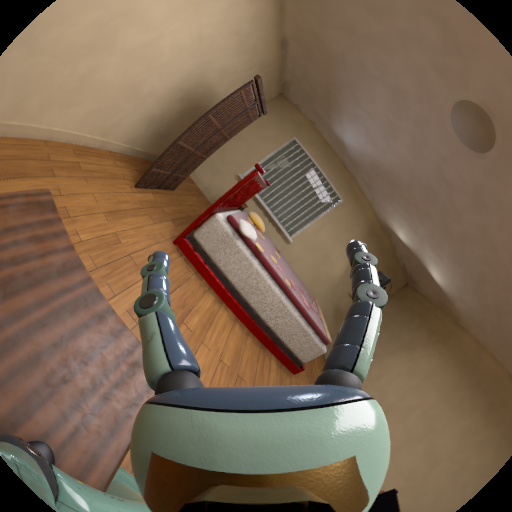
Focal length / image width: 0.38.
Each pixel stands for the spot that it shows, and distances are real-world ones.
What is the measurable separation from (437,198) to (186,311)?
313.2 cm

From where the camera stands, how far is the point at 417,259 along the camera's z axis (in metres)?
3.045

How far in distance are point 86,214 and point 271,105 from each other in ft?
14.003

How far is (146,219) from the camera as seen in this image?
1866mm

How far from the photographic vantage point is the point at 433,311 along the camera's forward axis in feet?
9.446

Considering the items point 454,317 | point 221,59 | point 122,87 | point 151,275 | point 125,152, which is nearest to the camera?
point 151,275

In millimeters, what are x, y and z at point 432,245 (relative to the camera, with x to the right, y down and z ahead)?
(2877, -171, 2271)

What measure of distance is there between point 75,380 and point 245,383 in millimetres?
1717

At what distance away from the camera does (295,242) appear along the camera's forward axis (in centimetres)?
430.8

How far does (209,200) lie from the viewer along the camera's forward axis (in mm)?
4237

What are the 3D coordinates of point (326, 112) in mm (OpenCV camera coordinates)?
(1259, -2562, 2679)

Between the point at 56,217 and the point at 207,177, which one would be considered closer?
the point at 56,217

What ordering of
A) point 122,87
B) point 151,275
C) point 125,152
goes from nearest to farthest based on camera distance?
point 151,275 → point 122,87 → point 125,152

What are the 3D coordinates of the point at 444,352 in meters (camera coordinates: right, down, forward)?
(3.373, 1.727, 2.015)

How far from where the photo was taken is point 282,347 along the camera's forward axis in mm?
2304

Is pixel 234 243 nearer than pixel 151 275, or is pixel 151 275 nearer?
pixel 151 275

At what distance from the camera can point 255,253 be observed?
2044 mm

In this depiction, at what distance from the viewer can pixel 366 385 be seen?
2813 millimetres

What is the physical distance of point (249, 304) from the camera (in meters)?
2.195

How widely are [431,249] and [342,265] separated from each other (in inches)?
85.99

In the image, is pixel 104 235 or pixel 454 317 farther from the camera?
pixel 454 317

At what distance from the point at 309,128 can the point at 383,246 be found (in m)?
3.261

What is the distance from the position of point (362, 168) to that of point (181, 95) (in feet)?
10.962
